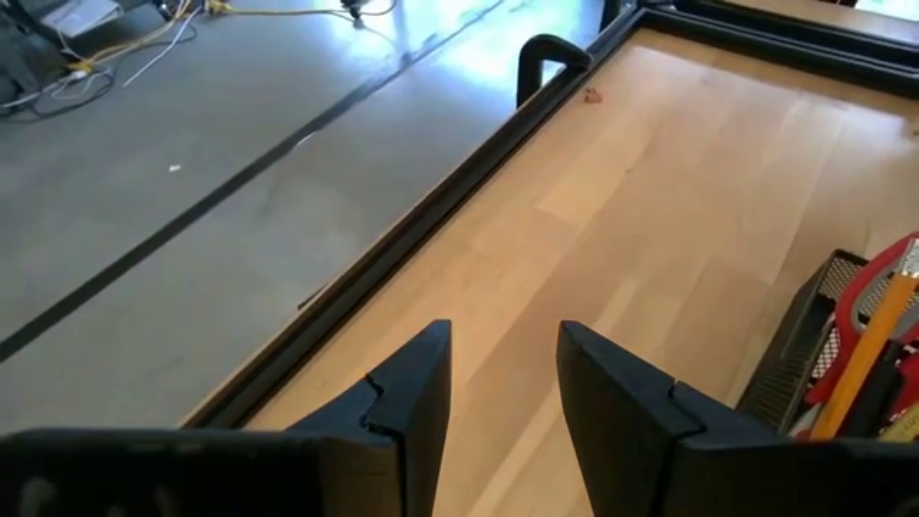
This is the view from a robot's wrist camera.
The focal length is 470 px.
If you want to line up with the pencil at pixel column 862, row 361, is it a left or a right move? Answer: Right
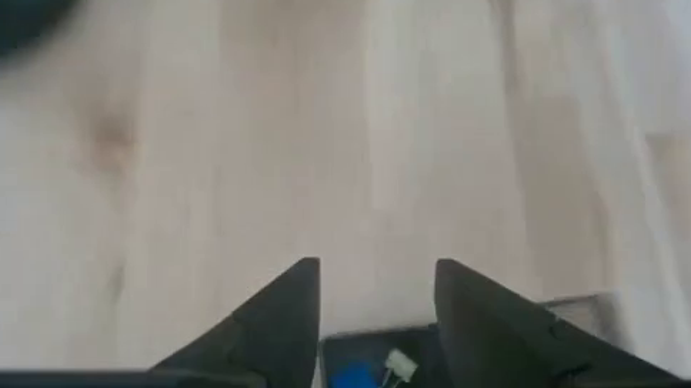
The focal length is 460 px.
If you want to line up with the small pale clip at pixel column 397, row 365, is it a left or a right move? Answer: Right
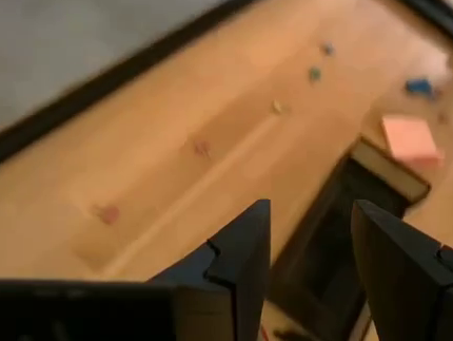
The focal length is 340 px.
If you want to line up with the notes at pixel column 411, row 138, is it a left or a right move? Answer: Right
